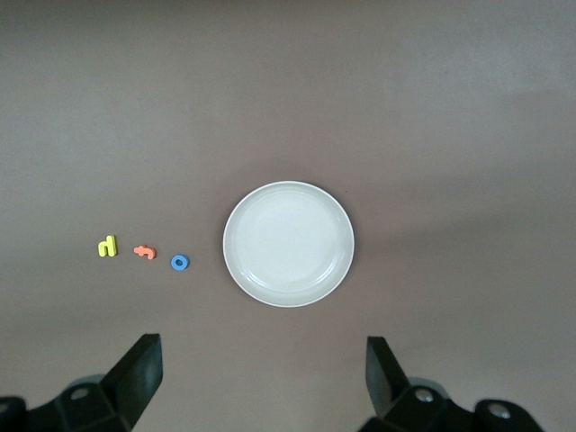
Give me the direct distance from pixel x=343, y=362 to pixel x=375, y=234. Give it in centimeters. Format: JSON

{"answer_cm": 22.9}

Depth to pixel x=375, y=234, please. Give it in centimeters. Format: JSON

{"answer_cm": 54.9}

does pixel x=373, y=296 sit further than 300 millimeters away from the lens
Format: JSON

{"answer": true}

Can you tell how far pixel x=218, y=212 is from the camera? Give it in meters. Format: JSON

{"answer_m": 0.539}

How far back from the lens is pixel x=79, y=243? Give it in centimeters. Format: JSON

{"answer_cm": 54.5}

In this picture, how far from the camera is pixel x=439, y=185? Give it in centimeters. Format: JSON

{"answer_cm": 53.5}

